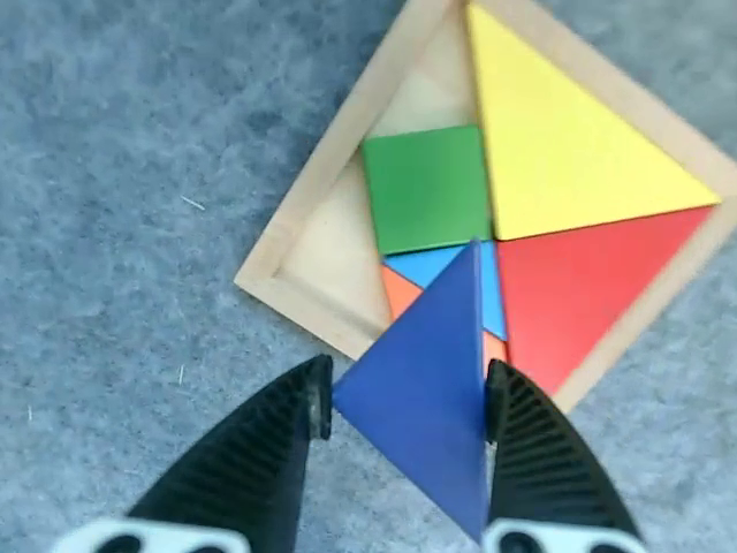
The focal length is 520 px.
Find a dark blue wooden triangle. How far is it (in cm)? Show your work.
Location: (428, 363)
Endpoints: (333, 395), (484, 393)
Span in the image = √((484 - 333)² + (395 - 393)²) = 151 px
Physical span ≈ 3.3 cm
Distance from the camera = focal length × physical span / span in the image = 520 × 3.3 / 151 = 11.4 cm
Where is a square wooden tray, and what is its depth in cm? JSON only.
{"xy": [328, 247], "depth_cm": 17.1}
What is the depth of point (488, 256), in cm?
16.3
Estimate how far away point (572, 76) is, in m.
0.15
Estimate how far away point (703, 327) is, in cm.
17.9
